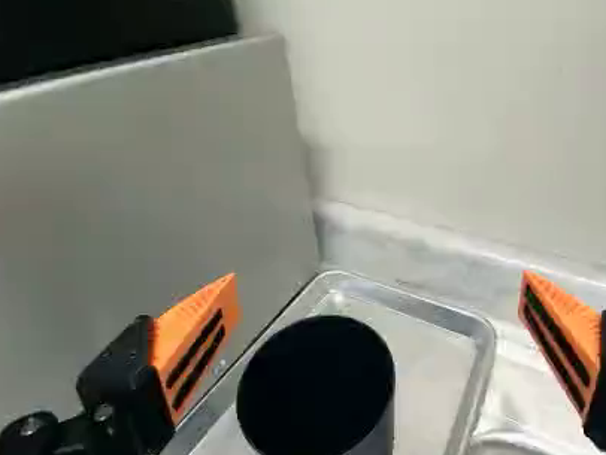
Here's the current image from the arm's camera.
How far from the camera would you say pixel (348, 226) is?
477mm.

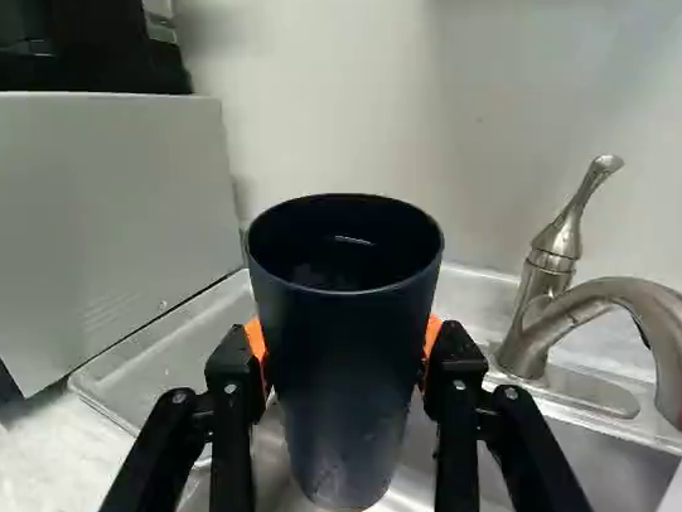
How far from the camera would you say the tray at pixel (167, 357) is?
411mm.

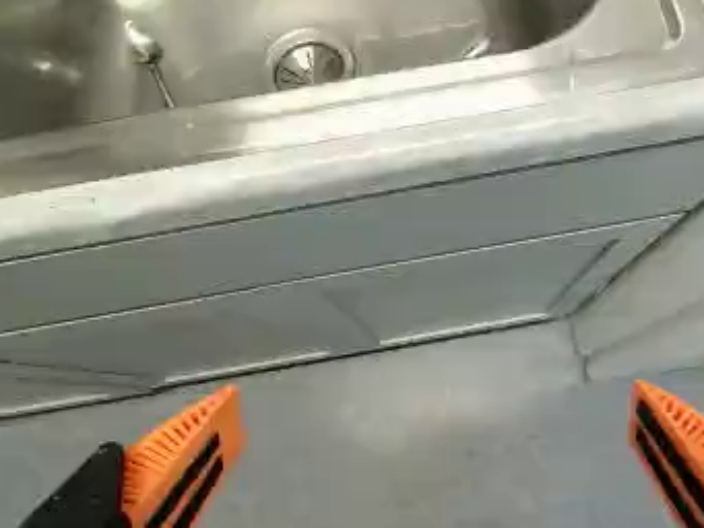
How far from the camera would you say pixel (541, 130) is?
298mm.

